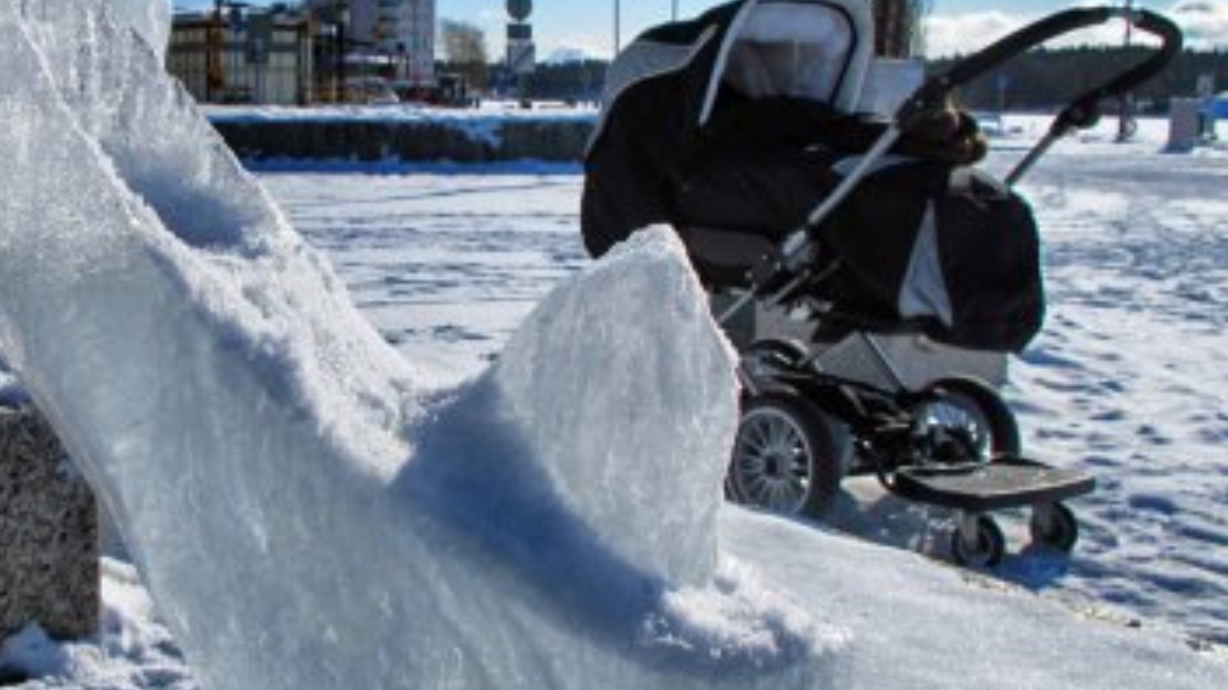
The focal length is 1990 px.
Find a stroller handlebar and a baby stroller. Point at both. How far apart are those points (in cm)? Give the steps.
Stroller handlebar: at (1037, 40), depth ≈ 352.1 cm
Baby stroller: at (848, 246), depth ≈ 343.5 cm
Difference in the image plane ≈ 51.4 cm
Depth difference = 352.1 - 343.5 = 8.6 cm
Straight-line distance = √(difference in the image plane² + depth difference²) = √(51.4² + 8.6²) = 52.1 cm
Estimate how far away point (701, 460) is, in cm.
172.7
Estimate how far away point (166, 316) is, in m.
1.730
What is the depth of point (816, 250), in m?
3.548
